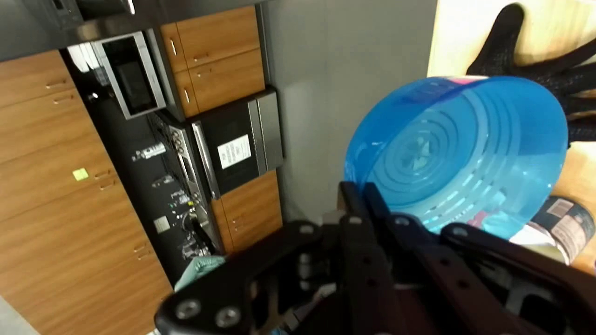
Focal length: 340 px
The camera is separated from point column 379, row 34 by 1915 millimeters.
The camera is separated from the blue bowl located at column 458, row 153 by 204 millimeters.
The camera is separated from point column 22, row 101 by 2206 millimeters.
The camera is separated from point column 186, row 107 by 2589 millimeters.
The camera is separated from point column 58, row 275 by 3074 millimeters.
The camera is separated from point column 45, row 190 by 2603 millimeters.
